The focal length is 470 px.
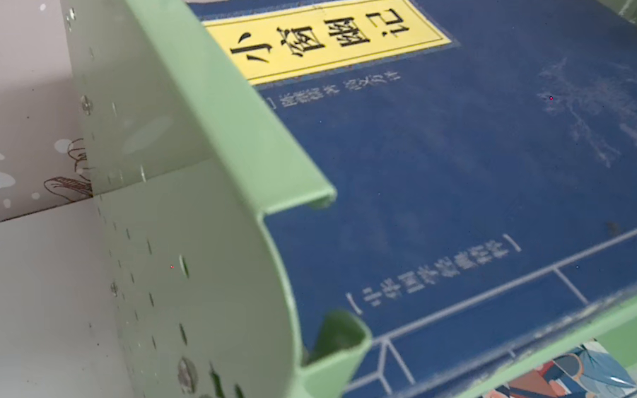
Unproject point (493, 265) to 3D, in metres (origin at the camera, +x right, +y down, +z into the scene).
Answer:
(0.038, 0.014, 0.132)

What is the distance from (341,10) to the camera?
184mm

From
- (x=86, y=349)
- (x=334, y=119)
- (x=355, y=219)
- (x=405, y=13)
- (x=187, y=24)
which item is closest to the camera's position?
(x=187, y=24)

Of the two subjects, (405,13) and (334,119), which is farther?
(405,13)

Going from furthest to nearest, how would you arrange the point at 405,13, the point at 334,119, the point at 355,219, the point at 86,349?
the point at 86,349 > the point at 405,13 > the point at 334,119 > the point at 355,219

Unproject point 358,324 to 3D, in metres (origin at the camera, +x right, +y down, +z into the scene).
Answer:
(0.005, 0.017, 0.076)

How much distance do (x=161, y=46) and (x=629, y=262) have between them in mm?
123

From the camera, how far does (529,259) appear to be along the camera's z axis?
5.36 inches

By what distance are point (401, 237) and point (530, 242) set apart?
3.3 centimetres

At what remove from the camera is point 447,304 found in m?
0.121

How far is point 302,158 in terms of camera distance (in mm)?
73

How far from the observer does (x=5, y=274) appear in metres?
0.414

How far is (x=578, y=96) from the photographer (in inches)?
7.31

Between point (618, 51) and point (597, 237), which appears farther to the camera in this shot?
point (618, 51)

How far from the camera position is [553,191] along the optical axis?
6.03 inches

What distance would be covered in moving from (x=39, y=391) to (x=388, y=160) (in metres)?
0.367

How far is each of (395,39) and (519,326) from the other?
9.9 centimetres

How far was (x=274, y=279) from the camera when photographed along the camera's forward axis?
6.5 cm

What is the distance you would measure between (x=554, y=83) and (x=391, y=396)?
0.126 metres

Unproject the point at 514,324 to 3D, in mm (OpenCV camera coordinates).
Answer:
(40, 25, 124)

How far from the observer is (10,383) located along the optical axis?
359 millimetres

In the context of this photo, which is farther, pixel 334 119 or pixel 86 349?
pixel 86 349
